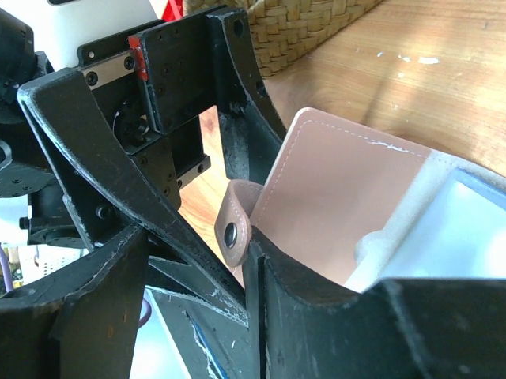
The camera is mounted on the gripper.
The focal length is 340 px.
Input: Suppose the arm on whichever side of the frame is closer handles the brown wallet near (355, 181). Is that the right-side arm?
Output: Yes
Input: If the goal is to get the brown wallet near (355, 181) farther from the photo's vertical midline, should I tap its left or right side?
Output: Left
